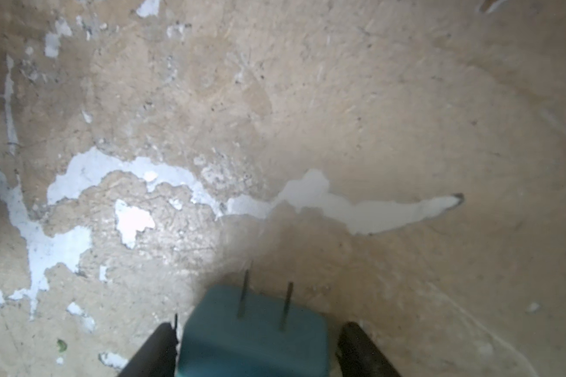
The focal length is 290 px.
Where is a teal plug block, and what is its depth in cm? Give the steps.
Location: (251, 376)
Endpoints: (178, 359), (328, 367)
Apparent span = sqrt((328 - 178)^2 + (367 - 359)^2) = 150 px
Actual span: about 4.0 cm
Distance = focal length * actual span / apparent span = 290 * 4.0 / 150 = 7.7 cm
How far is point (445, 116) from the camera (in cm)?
8.4
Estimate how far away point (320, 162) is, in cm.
9.2
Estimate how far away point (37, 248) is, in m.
0.117
